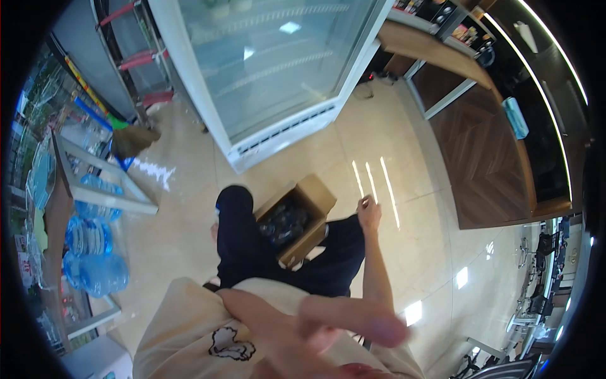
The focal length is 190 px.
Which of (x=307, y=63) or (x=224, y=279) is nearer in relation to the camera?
(x=224, y=279)

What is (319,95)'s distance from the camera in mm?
793

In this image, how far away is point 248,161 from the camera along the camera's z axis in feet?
2.796

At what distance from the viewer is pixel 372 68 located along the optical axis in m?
1.304

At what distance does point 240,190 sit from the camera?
0.701 metres

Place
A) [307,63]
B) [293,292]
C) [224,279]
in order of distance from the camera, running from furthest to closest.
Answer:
[307,63] → [224,279] → [293,292]

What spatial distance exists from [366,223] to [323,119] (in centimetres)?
58.8

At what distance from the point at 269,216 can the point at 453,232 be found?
4.670ft

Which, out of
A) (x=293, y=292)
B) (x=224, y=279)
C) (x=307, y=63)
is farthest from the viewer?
(x=307, y=63)

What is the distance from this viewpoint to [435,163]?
4.190ft

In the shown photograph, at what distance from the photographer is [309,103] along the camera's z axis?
2.605ft

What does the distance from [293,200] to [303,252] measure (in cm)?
33.5

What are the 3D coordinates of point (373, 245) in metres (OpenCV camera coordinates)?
(0.206, 0.163, 0.514)

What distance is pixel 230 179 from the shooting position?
1.103m

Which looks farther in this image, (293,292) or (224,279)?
(224,279)

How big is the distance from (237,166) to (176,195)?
429 millimetres

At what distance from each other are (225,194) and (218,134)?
229mm

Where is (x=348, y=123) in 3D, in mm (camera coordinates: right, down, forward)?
(317, -447, 1234)

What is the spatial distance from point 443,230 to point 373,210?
1077 millimetres

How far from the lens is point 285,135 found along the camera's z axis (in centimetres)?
85.4

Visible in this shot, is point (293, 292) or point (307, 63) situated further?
point (307, 63)

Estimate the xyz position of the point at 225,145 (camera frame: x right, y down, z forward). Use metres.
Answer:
(-0.273, -0.159, 0.649)

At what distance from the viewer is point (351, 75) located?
0.692m
